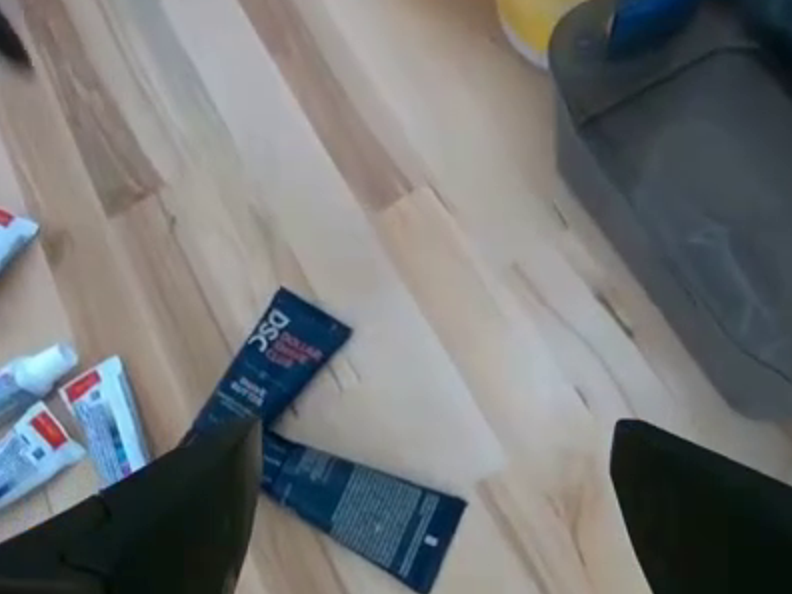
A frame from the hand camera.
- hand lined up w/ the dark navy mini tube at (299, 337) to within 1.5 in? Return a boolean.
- False
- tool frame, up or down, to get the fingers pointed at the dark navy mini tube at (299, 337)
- Down
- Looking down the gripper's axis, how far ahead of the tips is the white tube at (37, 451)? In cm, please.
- 19.9 cm
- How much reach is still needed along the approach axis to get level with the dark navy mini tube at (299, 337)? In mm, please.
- 216 mm
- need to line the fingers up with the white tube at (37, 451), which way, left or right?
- Left
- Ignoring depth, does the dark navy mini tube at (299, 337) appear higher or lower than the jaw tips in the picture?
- Higher
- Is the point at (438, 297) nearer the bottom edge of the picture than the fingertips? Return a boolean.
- False
